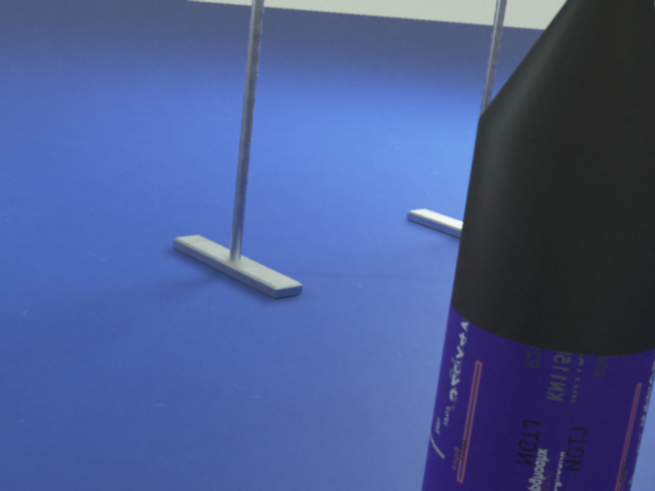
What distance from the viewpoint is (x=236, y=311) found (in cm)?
84.2

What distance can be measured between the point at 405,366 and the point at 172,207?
46.4cm

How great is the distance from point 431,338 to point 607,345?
1.464 ft

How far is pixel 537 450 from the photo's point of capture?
39.9 cm

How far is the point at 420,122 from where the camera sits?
1980mm

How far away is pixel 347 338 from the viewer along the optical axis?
810mm

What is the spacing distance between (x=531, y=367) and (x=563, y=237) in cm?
5.3

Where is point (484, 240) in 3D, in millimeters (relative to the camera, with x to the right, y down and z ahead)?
(61, -2, 398)

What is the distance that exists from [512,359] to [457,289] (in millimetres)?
40

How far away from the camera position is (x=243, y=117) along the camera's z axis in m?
0.901

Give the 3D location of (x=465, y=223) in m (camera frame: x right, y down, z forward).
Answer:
(0.056, -0.009, 0.415)

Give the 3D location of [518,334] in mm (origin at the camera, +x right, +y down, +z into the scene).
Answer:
(73, 34, 392)

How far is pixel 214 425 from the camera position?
2.095ft

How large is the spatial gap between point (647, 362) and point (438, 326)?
1.509ft

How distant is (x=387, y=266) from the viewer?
1014 millimetres

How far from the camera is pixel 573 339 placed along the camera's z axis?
1.264ft

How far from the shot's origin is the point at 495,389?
1.315ft
